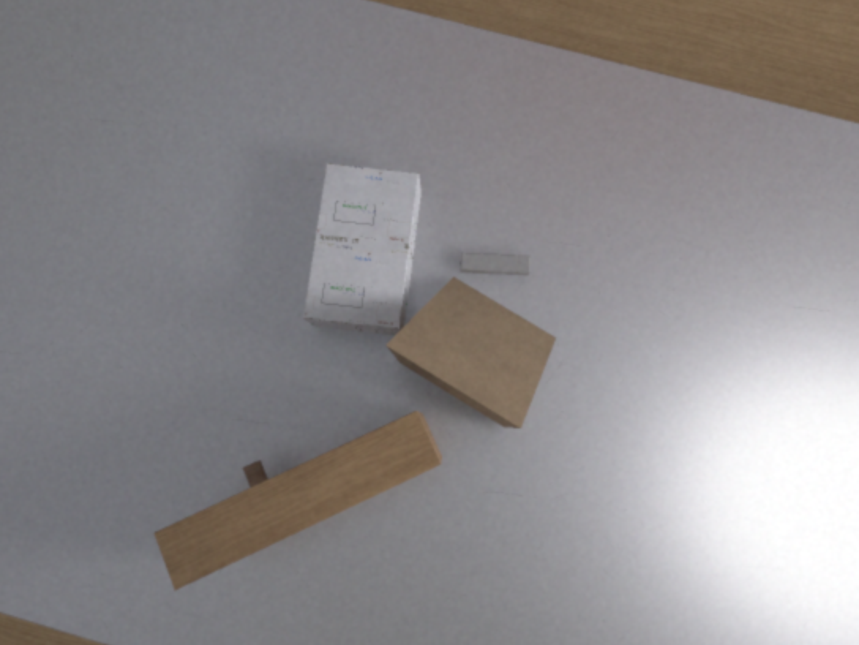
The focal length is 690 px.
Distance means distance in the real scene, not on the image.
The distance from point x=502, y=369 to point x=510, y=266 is 0.120 m.
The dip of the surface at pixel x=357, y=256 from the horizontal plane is 0 deg.
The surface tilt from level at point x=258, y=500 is 0 deg.
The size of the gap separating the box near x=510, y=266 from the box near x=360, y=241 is 0.042 m.
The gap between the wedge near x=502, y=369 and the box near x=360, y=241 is 0.010 m.
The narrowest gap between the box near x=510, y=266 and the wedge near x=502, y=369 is 0.006 m.
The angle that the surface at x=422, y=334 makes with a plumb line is 33 deg.
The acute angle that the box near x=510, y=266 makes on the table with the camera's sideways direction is 3 deg.
